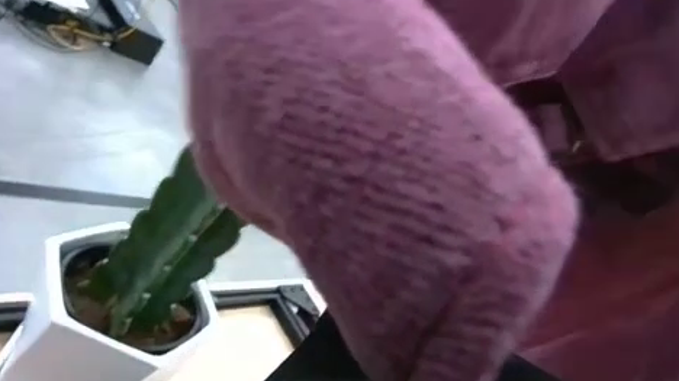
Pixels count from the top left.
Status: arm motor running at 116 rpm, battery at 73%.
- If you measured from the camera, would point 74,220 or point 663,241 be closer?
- Point 663,241.
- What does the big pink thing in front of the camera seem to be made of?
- Soft, fuzzy fabric
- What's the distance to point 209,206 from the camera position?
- 306 mm.
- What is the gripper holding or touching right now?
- It seems to be holding or touching a fuzzy pink piece of fabric.
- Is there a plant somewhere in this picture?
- Yes, there is a green plant on the left side.
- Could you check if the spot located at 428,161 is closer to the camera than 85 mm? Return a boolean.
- True
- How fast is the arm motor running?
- The arm motor is running at 116 rpm.
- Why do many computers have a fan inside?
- The fan moves air through the computer to keep its parts from overheating.
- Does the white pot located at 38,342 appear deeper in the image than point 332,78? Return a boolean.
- True
